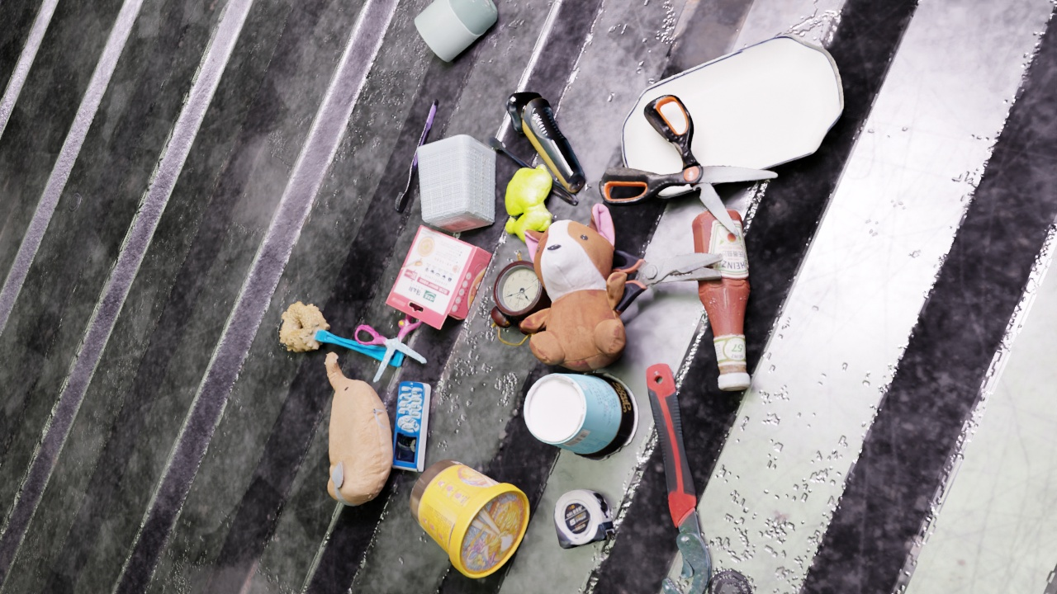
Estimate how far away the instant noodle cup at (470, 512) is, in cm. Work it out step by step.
Edge pixels: (426, 469), (512, 554)
Physical span across the view ≈ 15.2 cm
Apparent span = √((512 − 426)² + (554 − 469)²) = 121 px
Focal length ≈ 760 px
Distance = focal length × physical span ÷ apparent span = 760 × 15.2 ÷ 121 = 95.5 cm
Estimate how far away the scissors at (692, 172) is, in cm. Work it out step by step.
Edge pixels: (649, 101), (773, 178)
Physical span across the view ≈ 17.2 cm
Apparent span = √((773 − 649)² + (178 − 101)²) = 146 px
Distance = focal length × physical span ÷ apparent span = 760 × 17.2 ÷ 146 = 89.5 cm
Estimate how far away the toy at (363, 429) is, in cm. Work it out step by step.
Edge pixels: (336, 354), (340, 502)
Physical span across the view ≈ 21.3 cm
Apparent span = √((340 − 336)² + (502 − 354)²) = 148 px
Distance = focal length × physical span ÷ apparent span = 760 × 21.3 ÷ 148 = 109.4 cm
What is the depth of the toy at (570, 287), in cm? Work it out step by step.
Edge pixels: (597, 203), (594, 371)
Physical span across the view ≈ 20.0 cm
Apparent span = √((597 − 594)² + (371 − 203)²) = 168 px
Distance = focal length × physical span ÷ apparent span = 760 × 20.0 ÷ 168 = 90.5 cm
